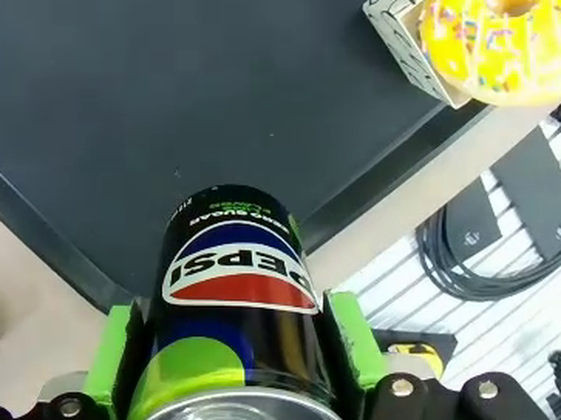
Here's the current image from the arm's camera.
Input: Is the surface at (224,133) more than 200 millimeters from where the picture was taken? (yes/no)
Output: yes
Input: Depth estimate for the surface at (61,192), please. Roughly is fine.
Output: 289 millimeters
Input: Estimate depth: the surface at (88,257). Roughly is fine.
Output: 309 millimeters
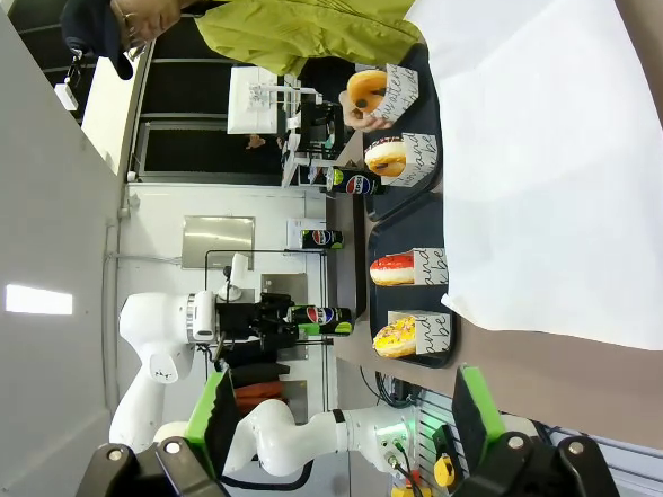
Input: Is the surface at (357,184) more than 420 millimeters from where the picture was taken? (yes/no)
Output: yes
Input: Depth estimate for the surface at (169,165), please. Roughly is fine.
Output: 4896 millimeters
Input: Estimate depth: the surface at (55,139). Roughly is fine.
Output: 2934 millimeters
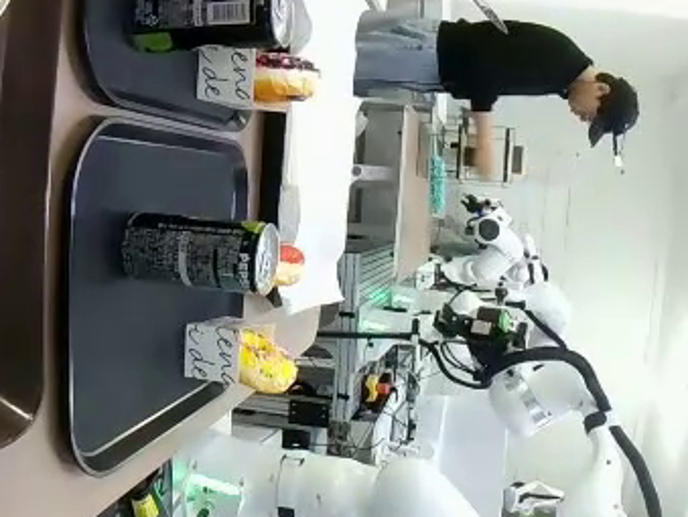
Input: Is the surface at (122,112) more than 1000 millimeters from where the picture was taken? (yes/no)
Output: no
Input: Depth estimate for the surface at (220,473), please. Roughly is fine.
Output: 1075 millimeters
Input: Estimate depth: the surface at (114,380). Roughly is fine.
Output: 539 millimeters
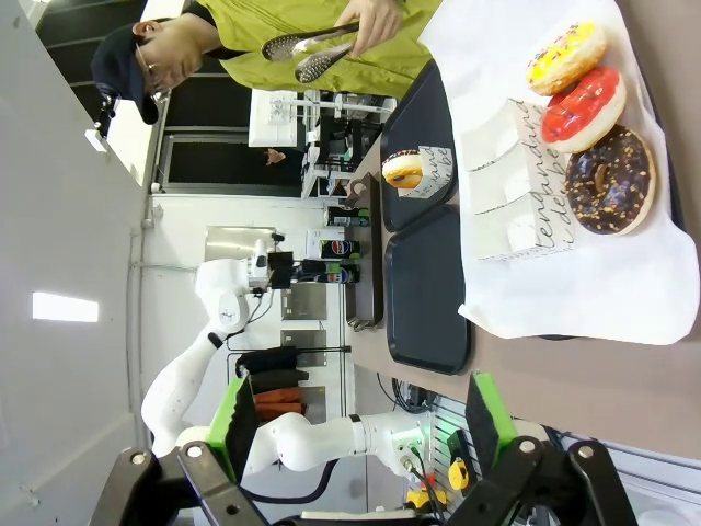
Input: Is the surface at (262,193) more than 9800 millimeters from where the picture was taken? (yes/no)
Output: no
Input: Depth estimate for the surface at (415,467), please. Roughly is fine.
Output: 951 millimeters
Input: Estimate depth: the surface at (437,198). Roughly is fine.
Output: 640 millimeters
